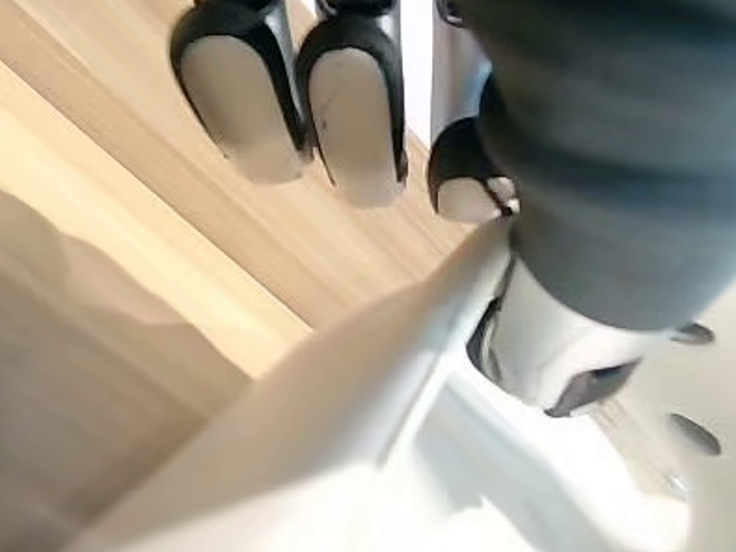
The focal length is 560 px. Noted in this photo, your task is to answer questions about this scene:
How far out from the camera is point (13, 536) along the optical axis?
3.52 inches

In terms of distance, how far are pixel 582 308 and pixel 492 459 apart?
0.14 meters

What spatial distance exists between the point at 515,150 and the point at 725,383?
3.84 inches

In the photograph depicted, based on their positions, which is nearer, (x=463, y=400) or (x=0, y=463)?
(x=0, y=463)

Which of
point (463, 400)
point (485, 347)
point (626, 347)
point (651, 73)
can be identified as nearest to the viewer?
point (651, 73)

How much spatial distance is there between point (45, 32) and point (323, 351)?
9.1 centimetres

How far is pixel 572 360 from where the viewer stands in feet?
0.26

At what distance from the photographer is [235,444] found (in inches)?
4.60

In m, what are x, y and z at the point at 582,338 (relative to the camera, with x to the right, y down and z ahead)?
(0.028, 0.008, 0.071)

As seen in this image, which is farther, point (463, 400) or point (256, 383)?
point (463, 400)

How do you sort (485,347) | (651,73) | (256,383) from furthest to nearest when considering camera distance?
(256,383)
(485,347)
(651,73)

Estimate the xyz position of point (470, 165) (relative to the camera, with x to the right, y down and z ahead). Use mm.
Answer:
(18, -19, 95)

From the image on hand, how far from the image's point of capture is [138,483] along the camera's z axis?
11.1cm

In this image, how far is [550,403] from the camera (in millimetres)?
95

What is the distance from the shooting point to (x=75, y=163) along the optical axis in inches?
4.94

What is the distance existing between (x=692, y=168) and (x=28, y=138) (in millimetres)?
124

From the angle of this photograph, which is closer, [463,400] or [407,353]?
[407,353]

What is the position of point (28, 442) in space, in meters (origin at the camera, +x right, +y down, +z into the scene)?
(-0.054, 0.027, 0.096)

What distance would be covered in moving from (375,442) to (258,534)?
3.1 centimetres

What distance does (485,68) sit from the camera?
10.0 centimetres

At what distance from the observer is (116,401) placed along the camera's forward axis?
111 millimetres

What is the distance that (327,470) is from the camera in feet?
0.27

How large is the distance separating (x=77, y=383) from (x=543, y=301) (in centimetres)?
8.5
